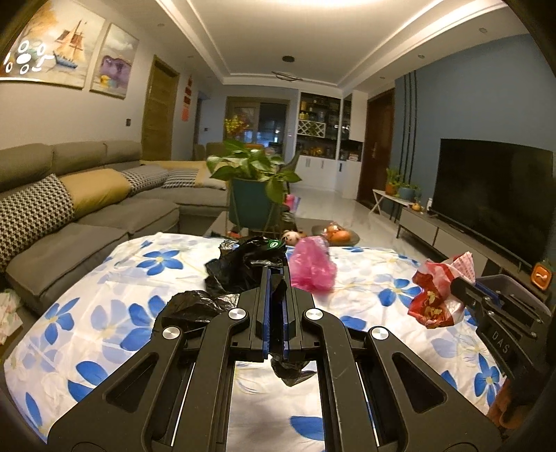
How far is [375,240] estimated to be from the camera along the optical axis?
2.14 metres

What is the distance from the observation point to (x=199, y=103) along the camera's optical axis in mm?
4154

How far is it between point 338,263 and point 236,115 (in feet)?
16.49

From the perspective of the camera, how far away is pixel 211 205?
1.54 m

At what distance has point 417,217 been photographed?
186.5 centimetres

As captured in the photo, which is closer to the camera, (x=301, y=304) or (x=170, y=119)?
(x=301, y=304)

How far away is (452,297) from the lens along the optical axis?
0.14m

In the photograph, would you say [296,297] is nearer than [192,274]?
Yes

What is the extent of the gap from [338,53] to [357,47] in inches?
15.79

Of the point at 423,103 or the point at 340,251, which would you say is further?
the point at 423,103

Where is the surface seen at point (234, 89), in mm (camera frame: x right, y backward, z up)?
(-1025, -4337, 3182)

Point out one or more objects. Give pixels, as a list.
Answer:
- black bag (278, 288)

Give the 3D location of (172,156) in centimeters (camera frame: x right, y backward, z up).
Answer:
(-180.3, -321.8, 111.6)

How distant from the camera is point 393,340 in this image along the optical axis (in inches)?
2.24

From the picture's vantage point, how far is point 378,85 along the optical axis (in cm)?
311.5

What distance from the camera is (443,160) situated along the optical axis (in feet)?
5.45

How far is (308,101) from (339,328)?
5300mm

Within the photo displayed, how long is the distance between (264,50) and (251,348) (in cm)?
404.4
